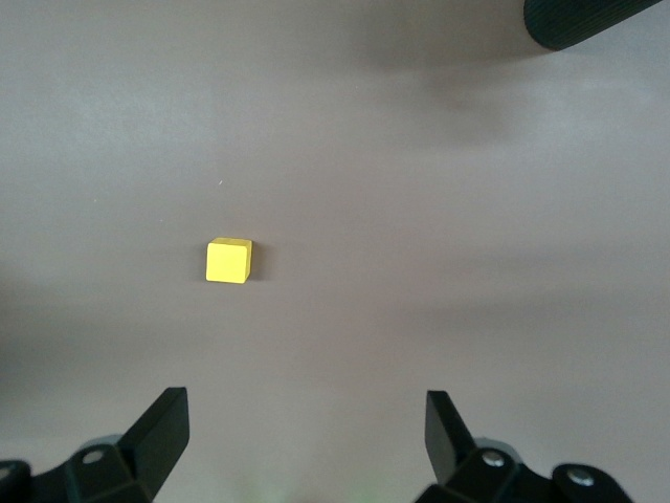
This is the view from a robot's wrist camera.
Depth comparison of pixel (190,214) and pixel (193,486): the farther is pixel (193,486).
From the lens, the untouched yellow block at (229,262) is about 52.1cm away.
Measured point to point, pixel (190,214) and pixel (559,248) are 52.2cm apart.
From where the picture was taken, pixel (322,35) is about 51.1cm away.
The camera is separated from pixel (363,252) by 57.1cm.
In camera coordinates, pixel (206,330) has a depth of 59.0cm.
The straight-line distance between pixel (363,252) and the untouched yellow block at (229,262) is 18.3cm.
